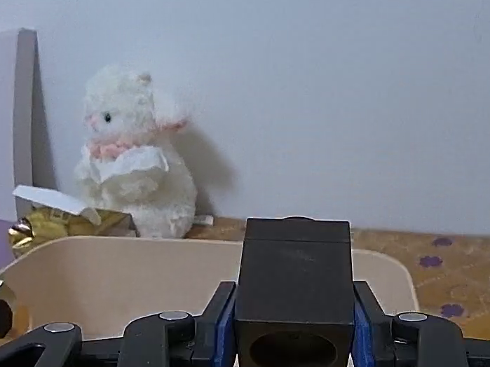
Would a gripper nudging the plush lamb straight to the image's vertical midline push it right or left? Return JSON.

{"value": "right"}

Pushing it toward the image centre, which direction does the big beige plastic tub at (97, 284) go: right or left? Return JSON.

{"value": "right"}

